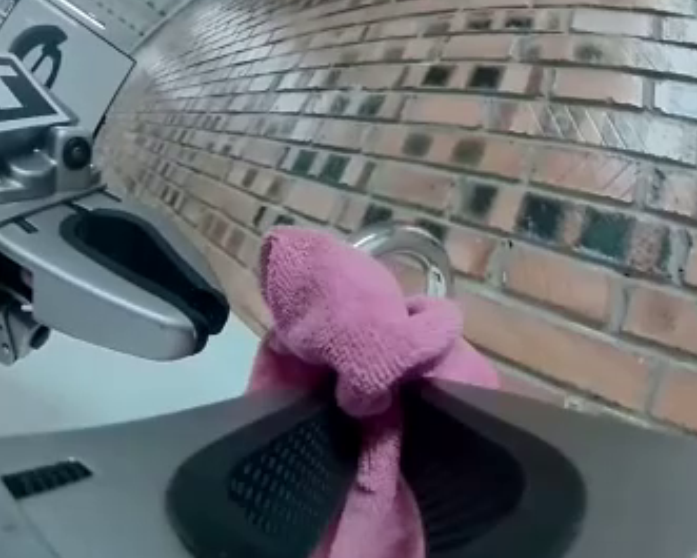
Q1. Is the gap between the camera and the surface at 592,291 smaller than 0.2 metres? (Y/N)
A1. N.

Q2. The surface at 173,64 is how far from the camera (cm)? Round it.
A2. It's roughly 140 centimetres from the lens.

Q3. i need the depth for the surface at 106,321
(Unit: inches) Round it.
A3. 5 inches.

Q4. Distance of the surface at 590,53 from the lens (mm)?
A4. That's 264 millimetres.

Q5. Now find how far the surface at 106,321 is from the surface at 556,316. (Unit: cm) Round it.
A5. My estimate is 33 centimetres.

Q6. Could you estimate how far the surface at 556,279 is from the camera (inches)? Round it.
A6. 11 inches, roughly.

